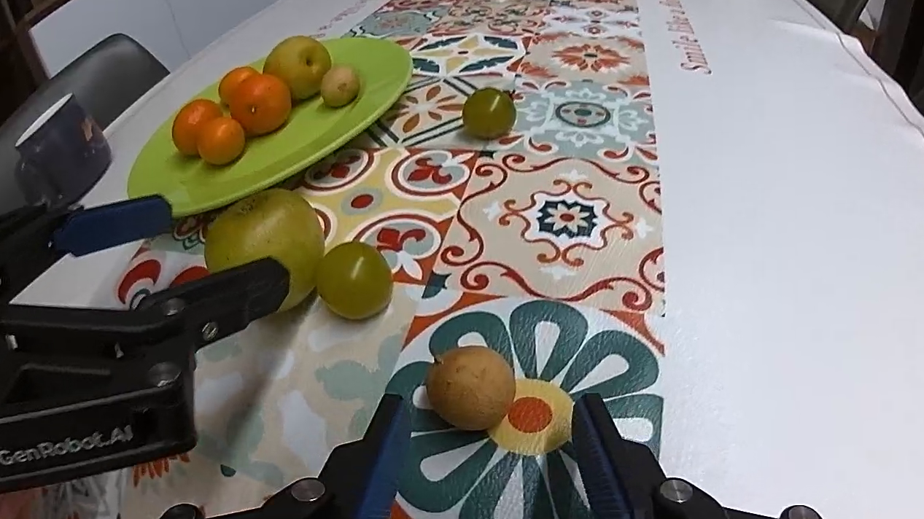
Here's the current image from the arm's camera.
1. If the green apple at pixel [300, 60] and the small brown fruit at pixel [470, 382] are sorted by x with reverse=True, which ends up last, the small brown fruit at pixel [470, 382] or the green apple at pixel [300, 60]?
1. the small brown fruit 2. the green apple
2
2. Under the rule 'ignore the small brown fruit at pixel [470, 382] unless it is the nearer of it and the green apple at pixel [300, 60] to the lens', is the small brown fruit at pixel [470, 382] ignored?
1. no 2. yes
1
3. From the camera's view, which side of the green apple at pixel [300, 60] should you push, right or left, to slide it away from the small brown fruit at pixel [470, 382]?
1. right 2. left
1
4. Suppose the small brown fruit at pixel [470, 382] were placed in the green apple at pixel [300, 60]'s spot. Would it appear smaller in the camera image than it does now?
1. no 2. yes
2
